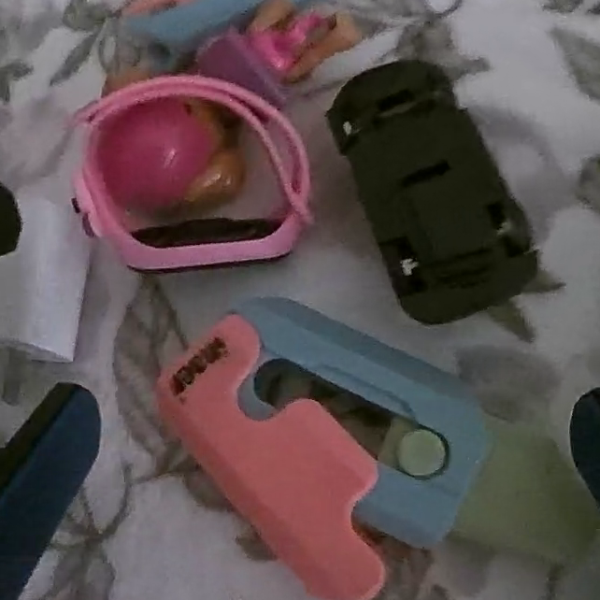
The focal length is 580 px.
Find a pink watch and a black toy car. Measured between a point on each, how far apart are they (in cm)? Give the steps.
Pink watch: at (207, 239), depth ≈ 14.7 cm
Black toy car: at (451, 231), depth ≈ 13.1 cm
Gap across the image ≈ 6.0 cm
Depth gap = 14.7 - 13.1 = 1.6 cm
Straight-line distance = √(gap across the image² + depth gap²) = √(6.0² + 1.6²) = 6.2 cm
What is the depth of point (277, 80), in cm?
15.9
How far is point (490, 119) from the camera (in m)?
0.172
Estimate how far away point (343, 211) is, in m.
0.165
